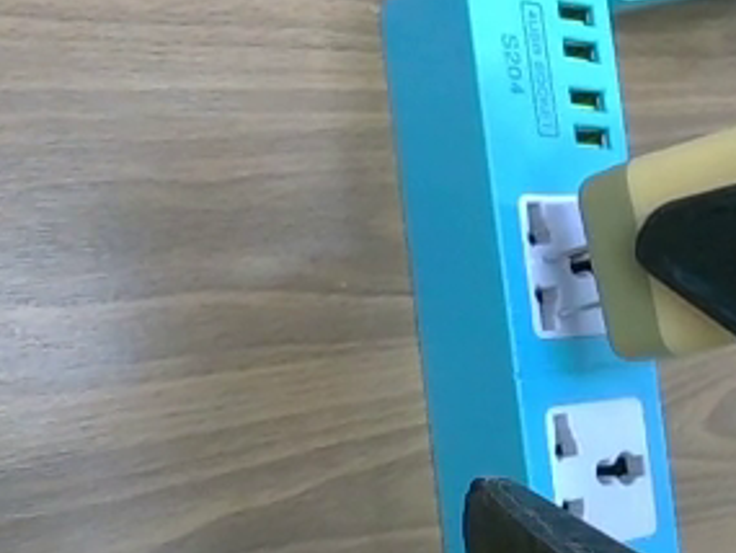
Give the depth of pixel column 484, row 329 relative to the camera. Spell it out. Twenty-four centimetres
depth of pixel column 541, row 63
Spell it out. Twenty-five centimetres
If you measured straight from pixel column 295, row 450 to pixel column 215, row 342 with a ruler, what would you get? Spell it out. Three centimetres
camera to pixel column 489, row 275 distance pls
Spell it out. Twenty-four centimetres
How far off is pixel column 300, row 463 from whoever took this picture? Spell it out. Twenty-three centimetres
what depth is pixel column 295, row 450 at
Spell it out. Twenty-three centimetres
